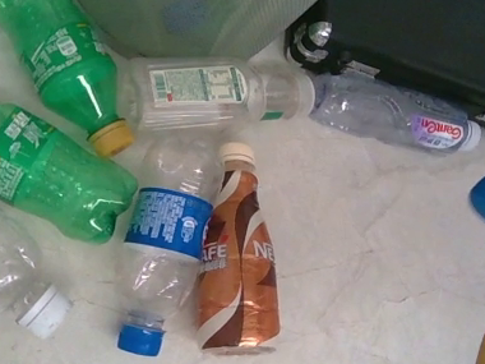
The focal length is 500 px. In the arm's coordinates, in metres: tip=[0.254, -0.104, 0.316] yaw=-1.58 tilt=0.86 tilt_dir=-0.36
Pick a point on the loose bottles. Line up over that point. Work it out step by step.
Loose bottles: at (234, 262)
Where the gripper would land: (65, 348)
Offset right in the picture ≈ 0.105 m
Offset up in the picture ≈ 0.058 m
Picture right, in the arm's axes = (cos(yaw), sin(yaw)) = (cos(-1.58), sin(-1.58)) = (-0.009, -1.000)
Picture up, in the arm's axes = (-sin(yaw), cos(yaw)) = (1.000, -0.009)
Move = offset right * picture right + offset up * picture up = 0.105 * (-0.009, -1.000) + 0.058 * (1.000, -0.009) = (0.057, -0.106) m
New position = tip + move = (0.254, -0.104) + (0.057, -0.106) = (0.311, -0.210) m
Length of the move = sqrt(0.057^2 + (-0.106)^2) = 0.120 m
Already lined up (within 0.02 m)? 0.120 >= 0.02, so no
